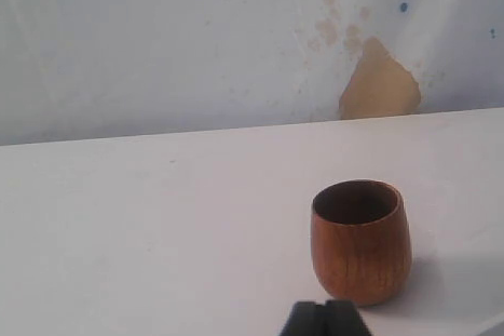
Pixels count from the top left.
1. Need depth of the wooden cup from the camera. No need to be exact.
36cm
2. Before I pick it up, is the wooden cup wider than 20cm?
No
